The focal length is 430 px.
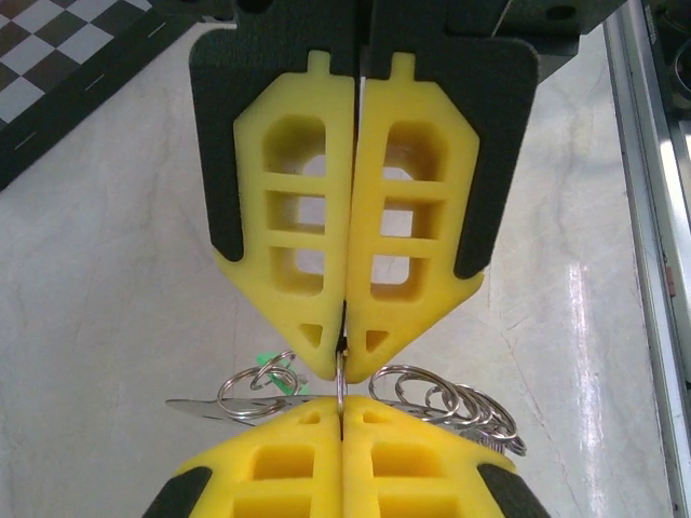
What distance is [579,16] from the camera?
88 millimetres

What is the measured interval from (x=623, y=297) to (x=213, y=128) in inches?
11.27

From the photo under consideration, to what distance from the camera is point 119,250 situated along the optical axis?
33.2cm

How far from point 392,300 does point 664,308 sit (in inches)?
10.48

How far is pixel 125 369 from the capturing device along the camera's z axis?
290 mm

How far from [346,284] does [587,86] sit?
0.358 m

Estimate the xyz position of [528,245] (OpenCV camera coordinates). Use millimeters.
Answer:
(130, -10, 290)

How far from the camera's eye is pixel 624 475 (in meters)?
0.228

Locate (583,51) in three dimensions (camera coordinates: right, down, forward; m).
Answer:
(0.207, -0.178, 0.356)

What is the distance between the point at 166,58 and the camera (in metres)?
0.422

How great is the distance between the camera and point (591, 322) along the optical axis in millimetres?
263

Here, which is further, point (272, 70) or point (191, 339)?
point (191, 339)

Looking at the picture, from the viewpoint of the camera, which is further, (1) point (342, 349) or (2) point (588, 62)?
(2) point (588, 62)

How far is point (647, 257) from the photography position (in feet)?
0.911

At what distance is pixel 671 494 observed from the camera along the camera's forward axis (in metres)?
0.222

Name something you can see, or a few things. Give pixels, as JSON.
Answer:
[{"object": "keyring", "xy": [340, 379]}]

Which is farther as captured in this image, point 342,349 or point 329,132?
point 342,349
